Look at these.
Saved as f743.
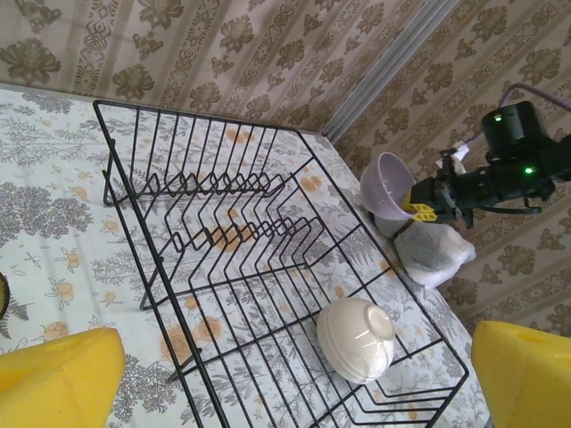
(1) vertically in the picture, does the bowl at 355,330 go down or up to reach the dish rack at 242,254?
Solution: up
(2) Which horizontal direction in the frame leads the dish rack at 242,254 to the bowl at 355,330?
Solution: right
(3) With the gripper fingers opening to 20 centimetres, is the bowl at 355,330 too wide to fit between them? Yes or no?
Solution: No
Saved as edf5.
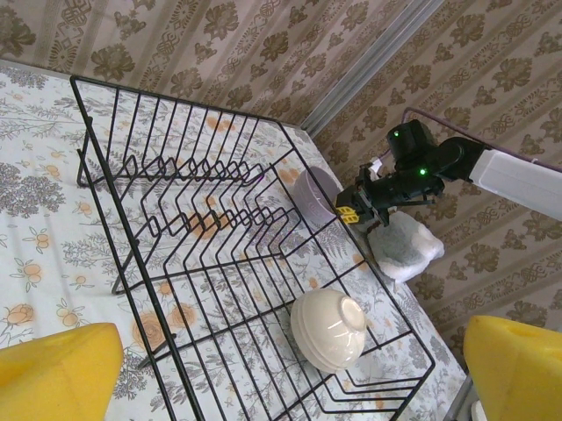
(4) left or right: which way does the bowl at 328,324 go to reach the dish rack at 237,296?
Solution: left
